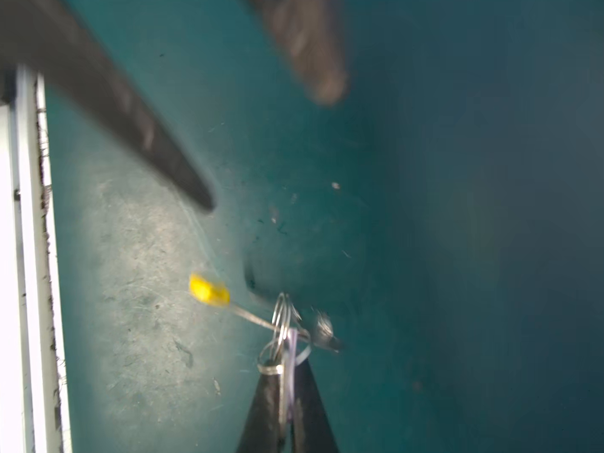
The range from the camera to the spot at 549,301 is 26cm.
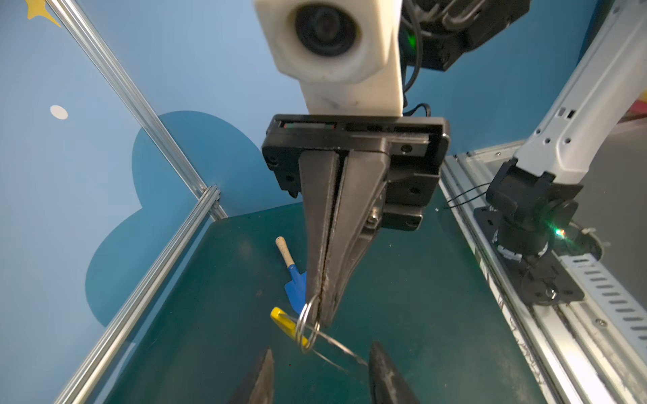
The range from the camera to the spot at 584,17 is 44cm.
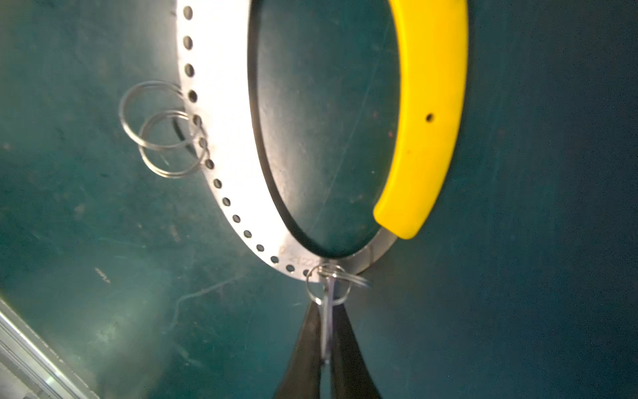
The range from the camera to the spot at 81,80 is 9cm.
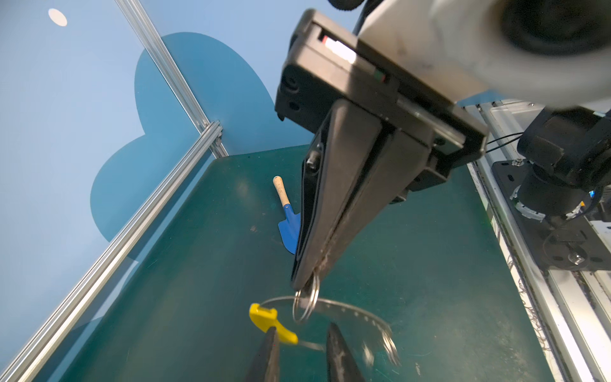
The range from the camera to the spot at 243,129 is 69cm.
